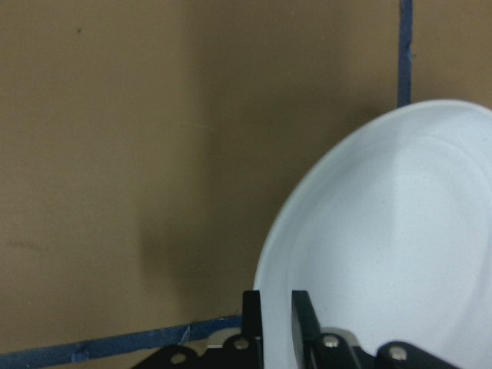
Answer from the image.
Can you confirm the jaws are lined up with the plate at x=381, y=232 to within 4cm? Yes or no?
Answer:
No.
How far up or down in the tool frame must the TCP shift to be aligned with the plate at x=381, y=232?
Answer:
Up 0.9in.
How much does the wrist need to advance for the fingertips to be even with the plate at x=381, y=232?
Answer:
Approximately 2.2in.
